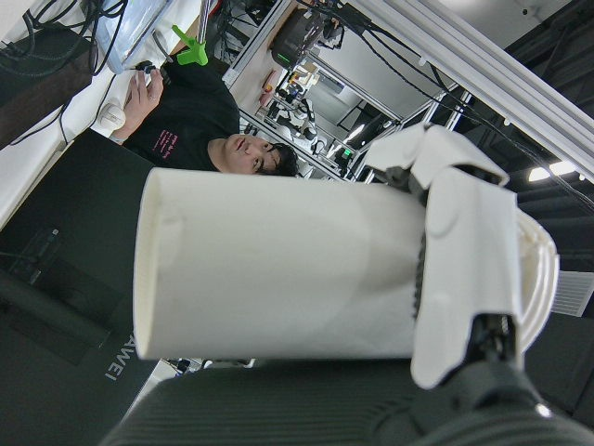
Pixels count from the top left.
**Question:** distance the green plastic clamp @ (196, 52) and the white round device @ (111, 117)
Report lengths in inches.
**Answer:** 10.8

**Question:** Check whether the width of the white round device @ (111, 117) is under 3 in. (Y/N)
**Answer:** Y

